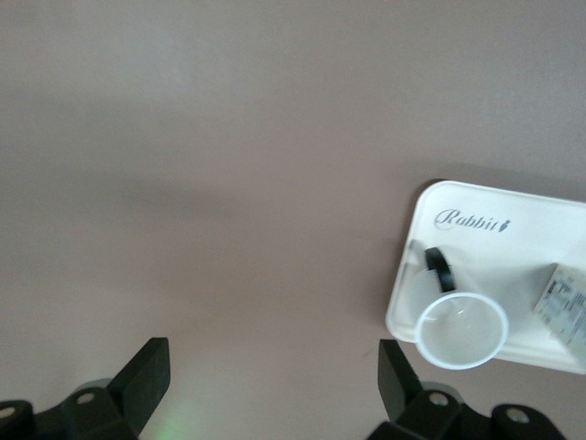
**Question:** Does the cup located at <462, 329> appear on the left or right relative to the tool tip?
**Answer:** right

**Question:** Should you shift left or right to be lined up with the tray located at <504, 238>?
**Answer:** right

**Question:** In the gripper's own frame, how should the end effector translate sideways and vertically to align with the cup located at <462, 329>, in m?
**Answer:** right by 0.22 and down by 0.10

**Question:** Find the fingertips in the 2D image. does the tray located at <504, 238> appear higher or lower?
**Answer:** Higher.

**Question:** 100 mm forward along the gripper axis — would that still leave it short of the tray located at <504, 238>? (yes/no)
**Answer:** Yes.

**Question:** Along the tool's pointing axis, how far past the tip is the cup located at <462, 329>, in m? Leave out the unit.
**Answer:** 0.28

